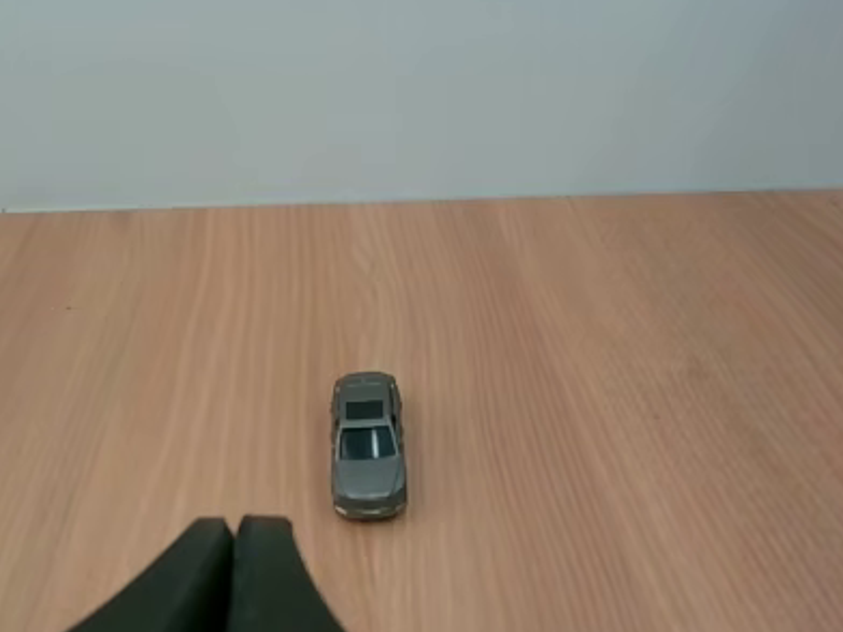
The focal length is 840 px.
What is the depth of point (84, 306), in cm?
40.2
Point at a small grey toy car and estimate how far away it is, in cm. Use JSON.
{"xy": [366, 403], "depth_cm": 30.3}
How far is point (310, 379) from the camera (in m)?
0.352
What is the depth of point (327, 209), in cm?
47.5
